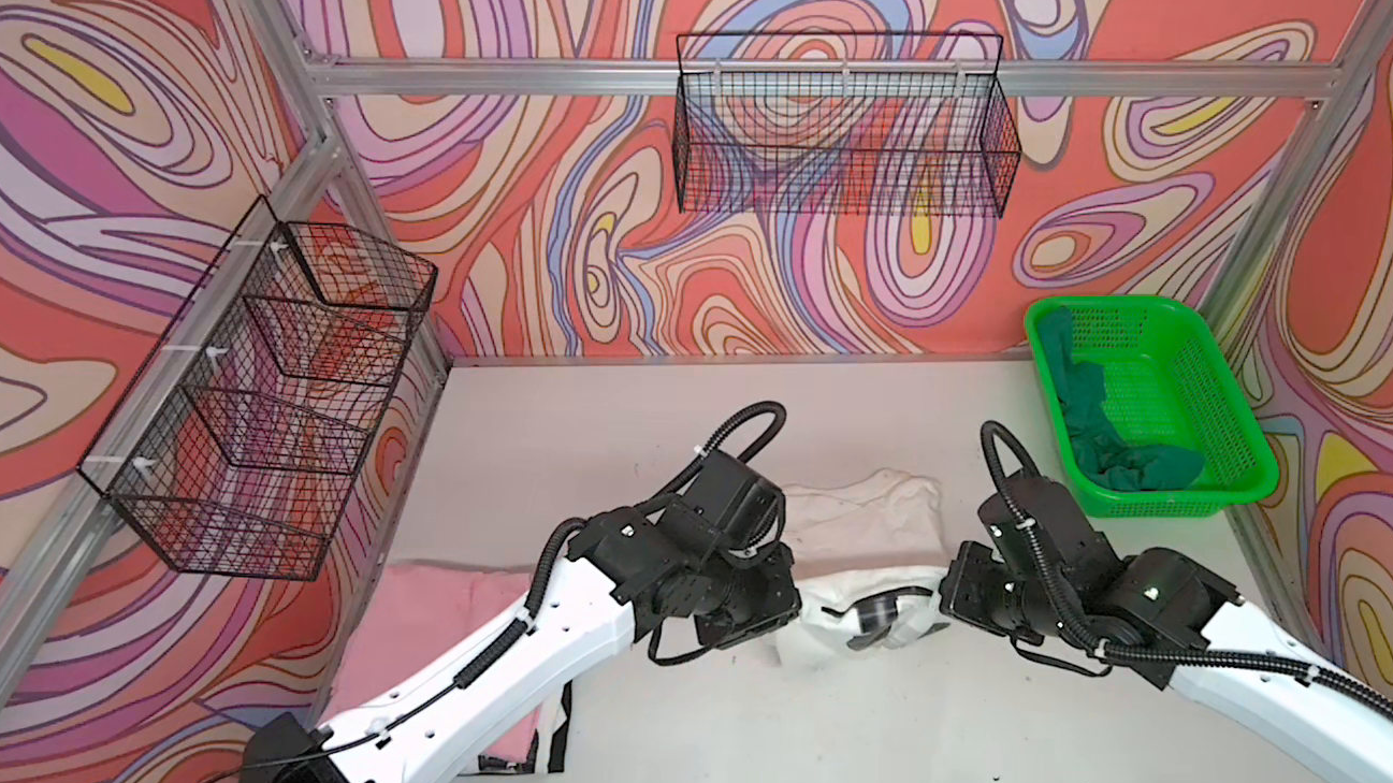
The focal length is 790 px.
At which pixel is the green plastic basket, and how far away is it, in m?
(1129, 387), 1.215 m
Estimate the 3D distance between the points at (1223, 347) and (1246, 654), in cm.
86.0
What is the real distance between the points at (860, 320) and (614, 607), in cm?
82.4
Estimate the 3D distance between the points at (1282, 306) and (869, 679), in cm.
75.6
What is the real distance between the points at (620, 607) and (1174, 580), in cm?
36.9
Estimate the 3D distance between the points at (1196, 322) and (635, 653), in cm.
94.0
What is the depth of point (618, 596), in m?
0.51
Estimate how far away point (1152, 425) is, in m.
1.16
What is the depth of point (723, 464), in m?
0.60
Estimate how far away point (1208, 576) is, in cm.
53.3
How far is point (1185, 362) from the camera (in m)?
1.18
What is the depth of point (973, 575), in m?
0.68
